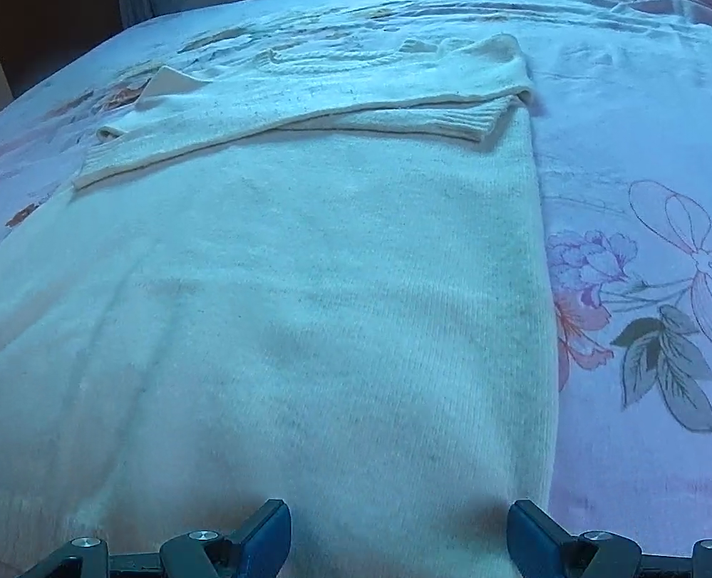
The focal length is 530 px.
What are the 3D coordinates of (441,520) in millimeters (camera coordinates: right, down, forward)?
(24, 67, 143)

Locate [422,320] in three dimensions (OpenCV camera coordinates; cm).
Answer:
(2.6, 1.2, 20.4)

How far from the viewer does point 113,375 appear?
0.20m

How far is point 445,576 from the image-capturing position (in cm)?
13.1

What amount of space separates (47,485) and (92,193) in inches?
10.02

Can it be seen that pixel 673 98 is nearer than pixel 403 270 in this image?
No

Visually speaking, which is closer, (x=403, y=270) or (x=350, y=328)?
(x=350, y=328)

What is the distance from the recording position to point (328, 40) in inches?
24.41

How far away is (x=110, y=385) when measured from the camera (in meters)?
0.20

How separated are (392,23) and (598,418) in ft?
2.10

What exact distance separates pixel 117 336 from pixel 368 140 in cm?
20.6

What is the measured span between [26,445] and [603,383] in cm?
23.1

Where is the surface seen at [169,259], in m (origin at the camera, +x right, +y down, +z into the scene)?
(-0.096, -0.018, 0.266)

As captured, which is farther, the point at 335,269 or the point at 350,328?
the point at 335,269

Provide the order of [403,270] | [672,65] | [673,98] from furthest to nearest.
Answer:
[672,65] > [673,98] > [403,270]

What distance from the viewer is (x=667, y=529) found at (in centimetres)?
12.6

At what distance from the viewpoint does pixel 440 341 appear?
19.5cm

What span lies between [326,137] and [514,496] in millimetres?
282

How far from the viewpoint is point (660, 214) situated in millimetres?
241

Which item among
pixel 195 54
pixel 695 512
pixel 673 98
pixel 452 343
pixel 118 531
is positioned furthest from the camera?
pixel 195 54

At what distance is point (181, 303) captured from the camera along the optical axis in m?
0.23

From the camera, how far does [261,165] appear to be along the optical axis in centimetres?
34.1

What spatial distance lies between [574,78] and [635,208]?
0.726ft
